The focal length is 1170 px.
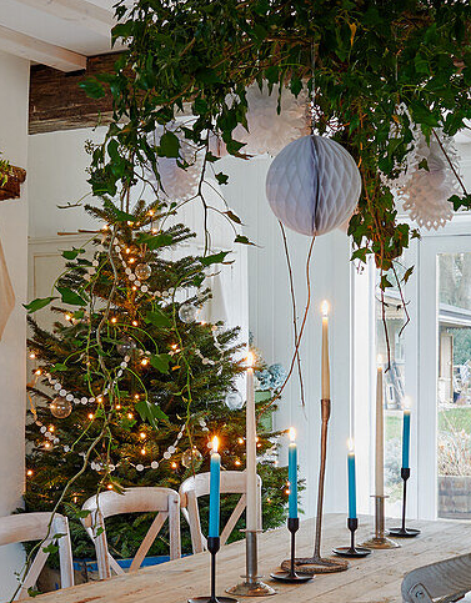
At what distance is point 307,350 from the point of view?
23.0 feet

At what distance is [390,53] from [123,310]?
2.00 meters

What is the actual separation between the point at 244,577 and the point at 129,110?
1.24 meters

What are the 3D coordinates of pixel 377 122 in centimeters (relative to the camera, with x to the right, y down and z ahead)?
(35, -45, 300)

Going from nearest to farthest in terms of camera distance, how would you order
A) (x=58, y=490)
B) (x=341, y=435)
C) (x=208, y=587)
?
(x=208, y=587) < (x=58, y=490) < (x=341, y=435)

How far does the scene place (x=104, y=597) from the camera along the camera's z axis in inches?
108

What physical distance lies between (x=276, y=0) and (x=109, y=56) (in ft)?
5.73

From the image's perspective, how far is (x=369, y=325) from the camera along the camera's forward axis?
7552 mm

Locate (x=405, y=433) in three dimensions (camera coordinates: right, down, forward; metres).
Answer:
(0.49, 0.39, 3.39)

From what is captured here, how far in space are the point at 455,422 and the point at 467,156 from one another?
1651mm

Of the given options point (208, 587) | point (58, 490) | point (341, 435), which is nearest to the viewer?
point (208, 587)

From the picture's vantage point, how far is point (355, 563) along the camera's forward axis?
3.20 metres

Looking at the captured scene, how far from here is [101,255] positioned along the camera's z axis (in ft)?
9.38

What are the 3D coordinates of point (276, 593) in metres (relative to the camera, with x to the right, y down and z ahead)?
(0.10, 0.71, 2.80)

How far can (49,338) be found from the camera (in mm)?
4846

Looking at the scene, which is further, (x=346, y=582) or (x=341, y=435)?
(x=341, y=435)

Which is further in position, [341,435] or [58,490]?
[341,435]

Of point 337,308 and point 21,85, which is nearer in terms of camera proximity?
point 21,85

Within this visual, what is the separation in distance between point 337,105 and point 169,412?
2.04 m

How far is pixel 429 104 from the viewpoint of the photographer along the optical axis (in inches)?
115

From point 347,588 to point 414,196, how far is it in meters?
1.14

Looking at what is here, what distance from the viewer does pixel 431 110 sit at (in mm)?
2923

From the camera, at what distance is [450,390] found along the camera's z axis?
24.2 feet
